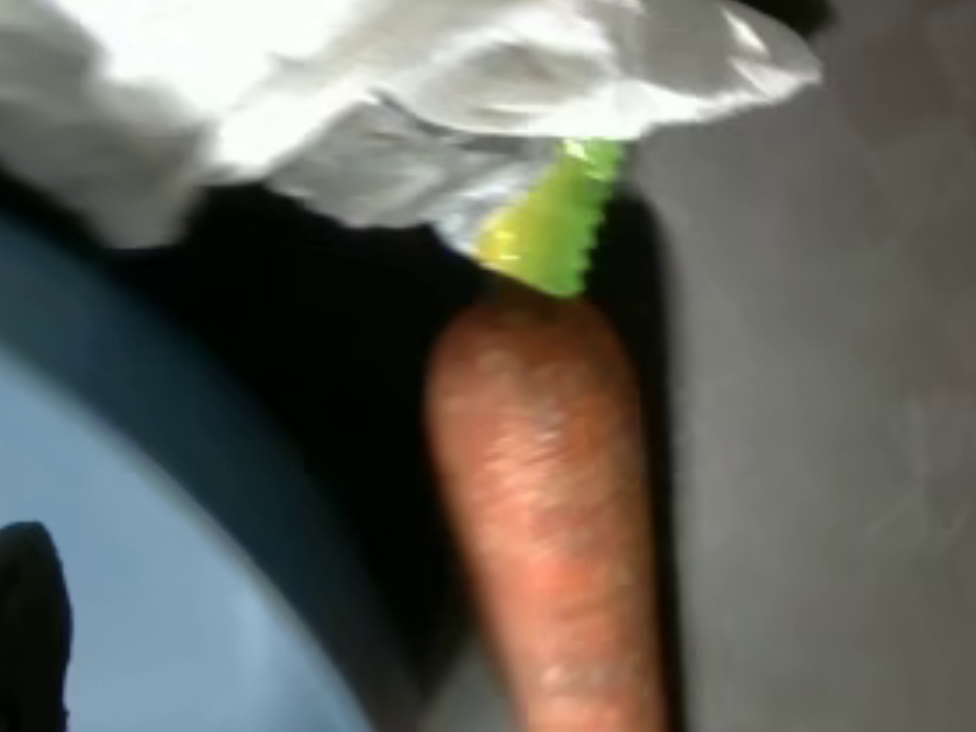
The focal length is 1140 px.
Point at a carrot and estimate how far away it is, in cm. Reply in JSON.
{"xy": [533, 387], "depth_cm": 13.9}
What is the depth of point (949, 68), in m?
0.140
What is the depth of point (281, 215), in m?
0.164
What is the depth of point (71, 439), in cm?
18.5
